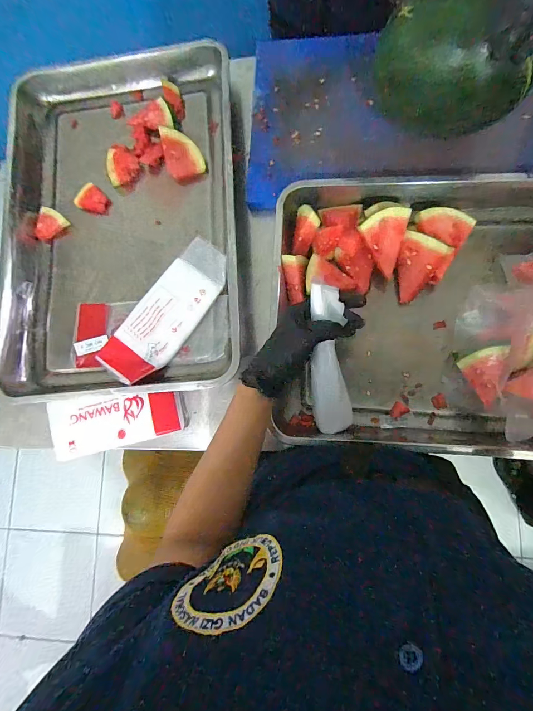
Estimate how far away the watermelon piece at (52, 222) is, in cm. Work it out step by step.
Edge pixels: (35, 224), (70, 224)
Real size ≈ 6.6 cm
Apparent size = 70 - 35 = 35 px
Focal length ≈ 340 px
Depth = focal length * real size / apparent size = 340 * 6.6 / 35 = 64.1 cm
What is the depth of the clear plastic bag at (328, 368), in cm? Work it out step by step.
Edge pixels: (322, 284), (333, 434)
Real size ≈ 19.0 cm
Apparent size = sqrt((333 - 322)^2 + (434 - 284)^2) = 150 px
Depth = focal length * real size / apparent size = 340 * 19.0 / 150 = 43.1 cm
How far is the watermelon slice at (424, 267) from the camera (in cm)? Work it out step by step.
Edge pixels: (428, 235), (401, 305)
Real size ≈ 11.1 cm
Apparent size = sqrt((428 - 401)^2 + (305 - 235)^2) = 75 px
Depth = focal length * real size / apparent size = 340 * 11.1 / 75 = 50.3 cm
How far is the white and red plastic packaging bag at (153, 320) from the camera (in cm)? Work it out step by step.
Edge pixels: (220, 251), (117, 378)
Real size ≈ 26.8 cm
Apparent size = sqrt((220 - 117)^2 + (378 - 251)^2) = 164 px
Depth = focal length * real size / apparent size = 340 * 26.8 / 164 = 55.6 cm
